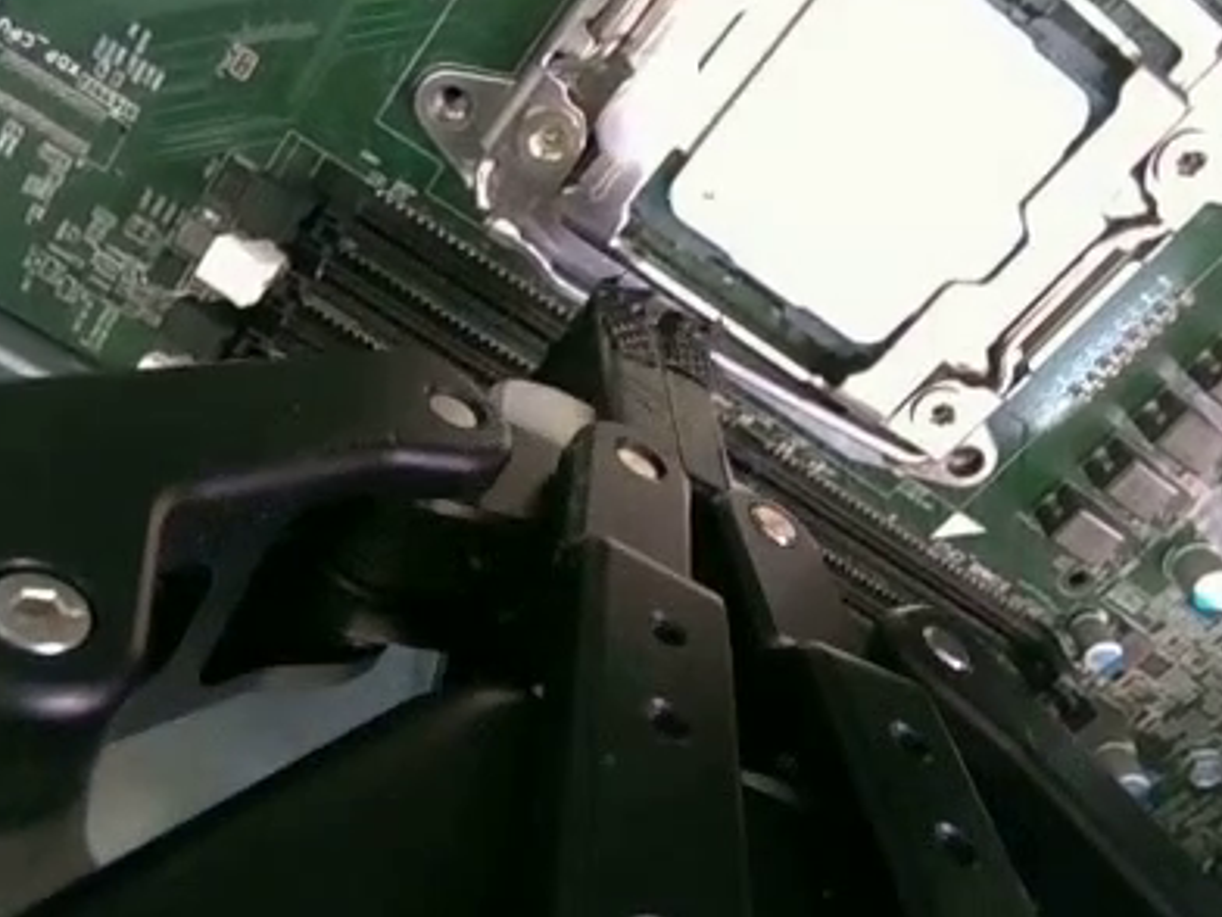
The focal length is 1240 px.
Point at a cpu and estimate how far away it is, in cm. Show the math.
Location: (896, 107)
Opposite edges: (776, 293), (1000, 16)
Size in the image = sqrt((1000 - 776)^2 + (293 - 16)^2) = 356 px
Actual size: about 4.3 cm
Depth = focal length * actual size / size in the image = 1240 * 4.3 / 356 = 15.0 cm
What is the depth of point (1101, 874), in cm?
9.6
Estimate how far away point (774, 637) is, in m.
0.104
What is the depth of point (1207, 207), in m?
0.169
